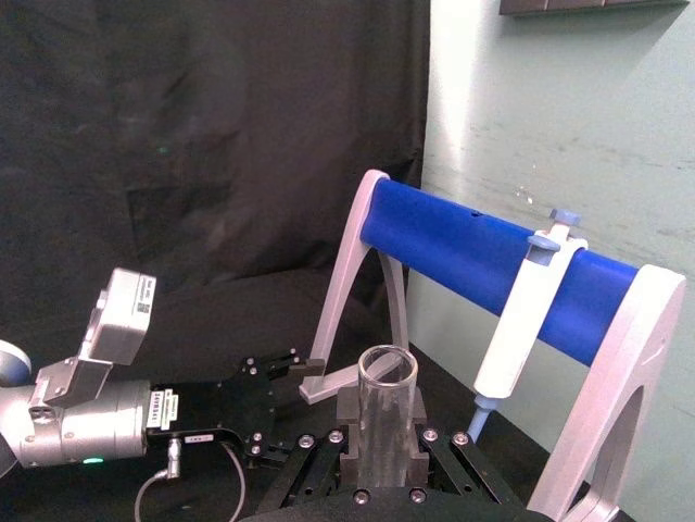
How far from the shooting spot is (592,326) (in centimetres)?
27.9

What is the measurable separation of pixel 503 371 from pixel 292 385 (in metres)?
0.32

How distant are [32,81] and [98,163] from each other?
0.12 meters

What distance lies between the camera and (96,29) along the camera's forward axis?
545 mm

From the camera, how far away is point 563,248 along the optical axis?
10.81 inches

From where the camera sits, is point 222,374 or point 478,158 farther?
point 478,158

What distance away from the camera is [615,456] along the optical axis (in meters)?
0.36

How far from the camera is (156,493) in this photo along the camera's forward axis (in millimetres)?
400

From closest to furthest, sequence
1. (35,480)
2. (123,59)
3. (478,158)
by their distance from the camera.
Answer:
(35,480)
(123,59)
(478,158)

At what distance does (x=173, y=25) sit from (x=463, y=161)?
577 millimetres

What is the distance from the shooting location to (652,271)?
0.832 ft

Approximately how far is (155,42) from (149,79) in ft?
0.16

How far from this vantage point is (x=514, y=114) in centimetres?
75.9

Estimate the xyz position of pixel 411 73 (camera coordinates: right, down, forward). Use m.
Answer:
(0.118, -0.345, 0.779)

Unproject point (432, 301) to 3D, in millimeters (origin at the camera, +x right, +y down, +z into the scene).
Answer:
(209, 96, 1039)

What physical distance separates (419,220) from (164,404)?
270 millimetres

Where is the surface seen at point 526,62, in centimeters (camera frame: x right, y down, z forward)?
(30.4, -33.7, 71.7)

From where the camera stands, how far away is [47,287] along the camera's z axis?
651 millimetres

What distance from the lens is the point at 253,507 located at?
1.300ft

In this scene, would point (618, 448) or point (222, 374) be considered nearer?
point (618, 448)

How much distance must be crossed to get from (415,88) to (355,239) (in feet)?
1.50

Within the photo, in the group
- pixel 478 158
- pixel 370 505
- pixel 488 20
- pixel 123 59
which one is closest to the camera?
pixel 370 505
